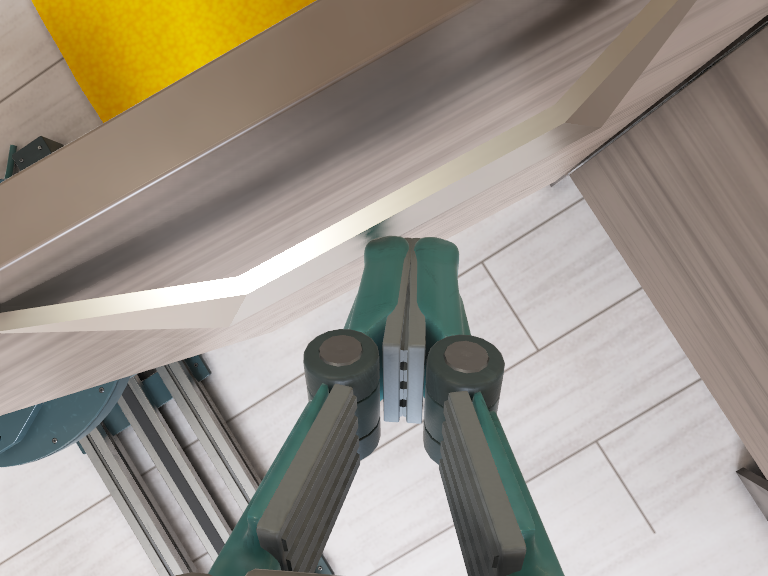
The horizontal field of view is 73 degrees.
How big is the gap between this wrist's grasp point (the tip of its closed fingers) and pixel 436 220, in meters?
0.360

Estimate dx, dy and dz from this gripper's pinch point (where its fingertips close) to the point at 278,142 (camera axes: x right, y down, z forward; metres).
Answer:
(-0.033, -0.040, -0.007)

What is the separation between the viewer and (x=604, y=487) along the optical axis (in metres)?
0.947

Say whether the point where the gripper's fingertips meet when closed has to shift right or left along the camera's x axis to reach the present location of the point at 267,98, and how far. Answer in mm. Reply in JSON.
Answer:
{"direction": "left", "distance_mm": 32}

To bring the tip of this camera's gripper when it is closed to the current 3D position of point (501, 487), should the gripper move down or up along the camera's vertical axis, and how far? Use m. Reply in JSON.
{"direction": "down", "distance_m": 0.026}

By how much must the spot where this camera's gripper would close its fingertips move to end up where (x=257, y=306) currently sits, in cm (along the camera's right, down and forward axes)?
(-4.3, 0.1, 1.2)

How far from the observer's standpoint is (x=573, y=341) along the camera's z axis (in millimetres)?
950

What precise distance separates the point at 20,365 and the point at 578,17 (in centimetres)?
24.1

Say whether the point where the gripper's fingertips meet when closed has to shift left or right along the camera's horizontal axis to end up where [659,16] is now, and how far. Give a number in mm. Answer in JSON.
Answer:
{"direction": "right", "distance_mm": 59}

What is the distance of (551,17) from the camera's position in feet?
0.463

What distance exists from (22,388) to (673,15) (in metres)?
0.308

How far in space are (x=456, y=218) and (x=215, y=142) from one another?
474mm

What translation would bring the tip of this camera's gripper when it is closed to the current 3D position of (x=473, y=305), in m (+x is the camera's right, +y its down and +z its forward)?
(0.159, 0.028, 0.827)

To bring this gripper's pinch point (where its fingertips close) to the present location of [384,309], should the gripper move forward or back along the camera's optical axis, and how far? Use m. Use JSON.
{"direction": "back", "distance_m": 0.023}

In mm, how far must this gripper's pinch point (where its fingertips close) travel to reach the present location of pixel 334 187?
76

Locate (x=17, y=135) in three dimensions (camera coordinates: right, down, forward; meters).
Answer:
(-0.721, -0.300, 1.027)

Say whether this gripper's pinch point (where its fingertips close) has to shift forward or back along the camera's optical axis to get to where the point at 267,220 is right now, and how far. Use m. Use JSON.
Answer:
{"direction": "forward", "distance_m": 0.056}

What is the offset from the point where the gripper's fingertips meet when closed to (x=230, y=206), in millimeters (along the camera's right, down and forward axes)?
(-53, -28, 20)

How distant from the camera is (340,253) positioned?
138 millimetres

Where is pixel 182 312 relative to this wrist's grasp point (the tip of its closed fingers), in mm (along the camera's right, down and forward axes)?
(-60, 3, 3)
